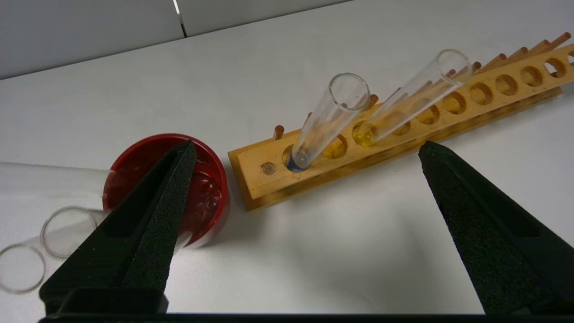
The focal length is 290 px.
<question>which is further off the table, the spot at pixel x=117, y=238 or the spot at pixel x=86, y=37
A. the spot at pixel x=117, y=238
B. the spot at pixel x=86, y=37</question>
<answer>A.</answer>
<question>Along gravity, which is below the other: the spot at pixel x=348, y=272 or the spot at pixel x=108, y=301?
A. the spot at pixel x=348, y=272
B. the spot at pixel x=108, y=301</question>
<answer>A.</answer>
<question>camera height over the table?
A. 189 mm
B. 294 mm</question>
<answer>B.</answer>
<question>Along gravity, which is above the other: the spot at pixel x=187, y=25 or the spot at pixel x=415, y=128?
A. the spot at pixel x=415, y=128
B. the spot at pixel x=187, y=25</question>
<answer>A.</answer>
